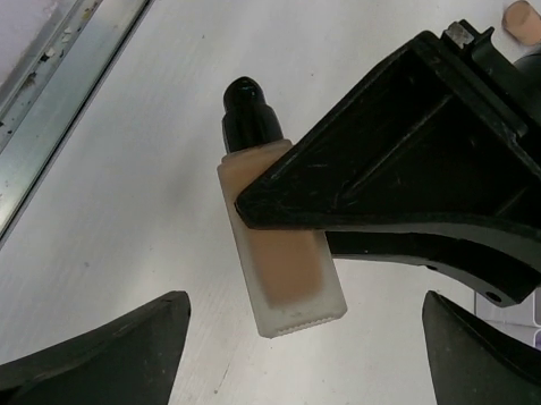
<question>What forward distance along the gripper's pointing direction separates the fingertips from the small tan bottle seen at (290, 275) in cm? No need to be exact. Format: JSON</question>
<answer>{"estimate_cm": 1}</answer>
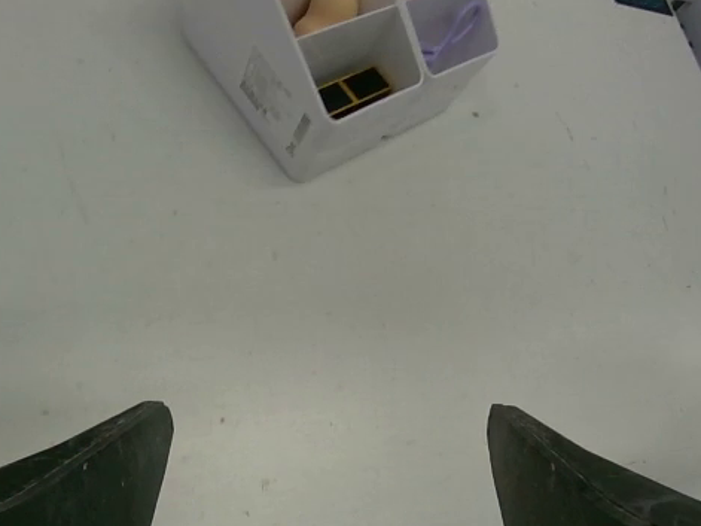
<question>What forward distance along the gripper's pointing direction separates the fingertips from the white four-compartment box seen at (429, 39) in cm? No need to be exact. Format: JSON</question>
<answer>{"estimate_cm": 37}</answer>
